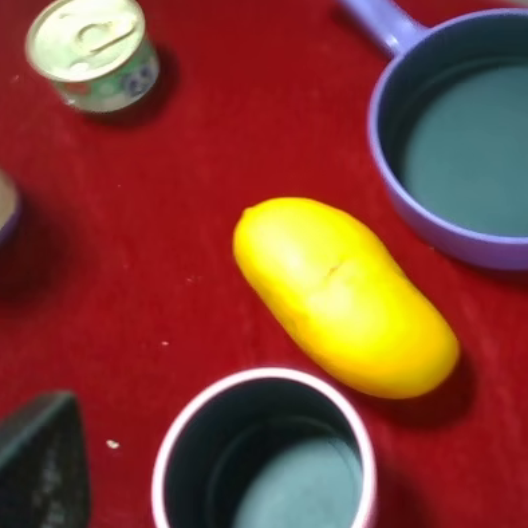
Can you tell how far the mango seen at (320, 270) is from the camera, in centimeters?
36.1 cm
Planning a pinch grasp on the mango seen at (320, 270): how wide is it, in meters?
0.057 m
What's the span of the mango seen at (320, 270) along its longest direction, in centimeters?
11.6 cm
